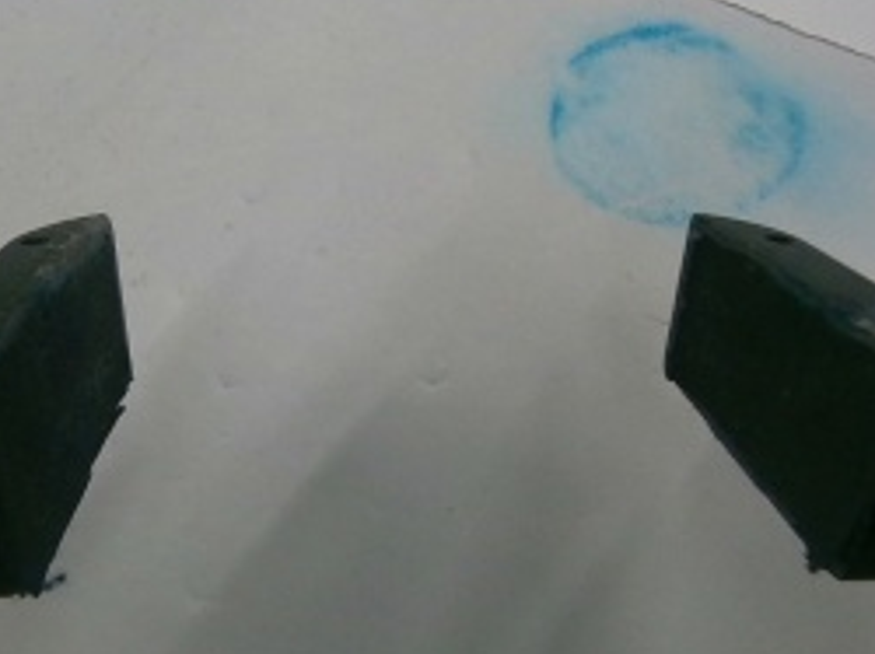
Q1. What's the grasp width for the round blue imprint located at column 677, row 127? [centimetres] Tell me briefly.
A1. 4.5 centimeters, roughly.

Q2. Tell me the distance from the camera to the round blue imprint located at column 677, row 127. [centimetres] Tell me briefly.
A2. Estimated at 14.4 centimeters.

